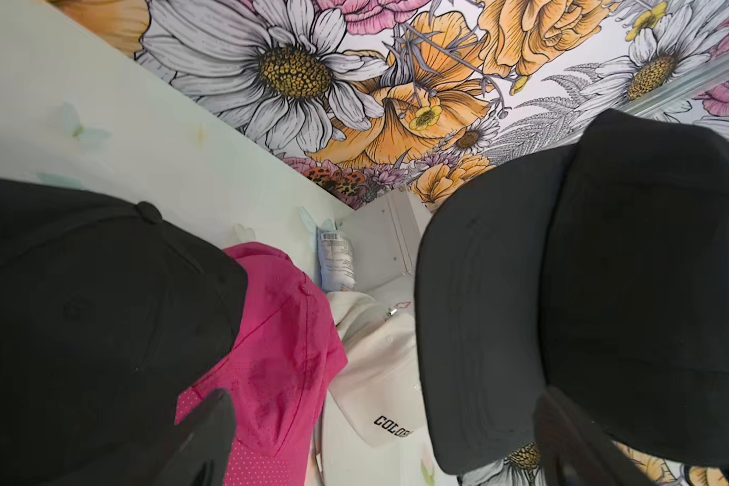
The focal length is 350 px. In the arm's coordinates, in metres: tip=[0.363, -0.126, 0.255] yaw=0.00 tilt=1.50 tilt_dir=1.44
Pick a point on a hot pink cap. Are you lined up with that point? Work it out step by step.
Hot pink cap: pixel (285, 360)
Where the gripper would land if lowered straight down: below the image
Offset right in the image ≈ 0.128 m
Offset up in the image ≈ 0.147 m
Image right, in the arm's axes = (cos(yaw), sin(yaw)) = (cos(0.00), sin(0.00)) = (1.000, 0.000)
Image up, in the arm's axes = (-sin(yaw), cos(yaw)) = (0.000, 1.000)
Move = offset right × image right + offset up × image up = 0.128 × (1.000, 0.000) + 0.147 × (0.000, 1.000) = (0.128, 0.147) m
Target = tip + move = (0.363, -0.126) + (0.128, 0.147) = (0.491, 0.021) m
Length of the move = √(0.128² + 0.147²) = 0.195 m
Lined up (within 0.02 m)? 0.195 ≥ 0.02, so no
